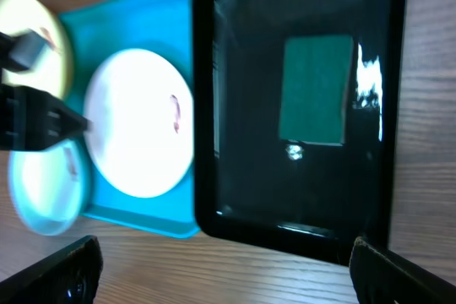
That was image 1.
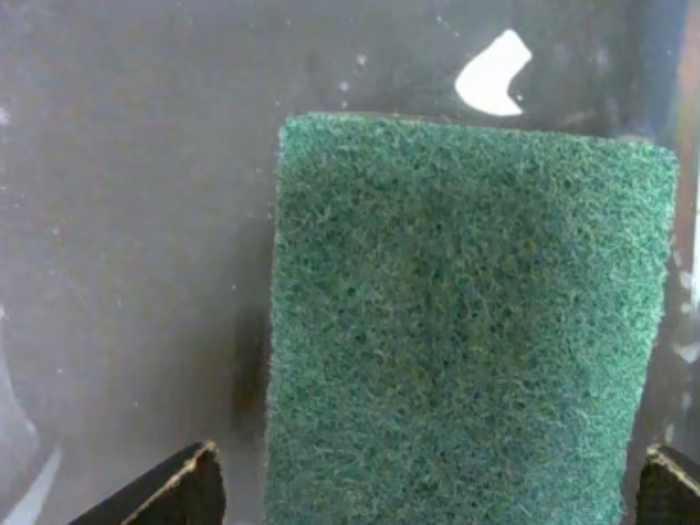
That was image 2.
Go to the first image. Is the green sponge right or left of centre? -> right
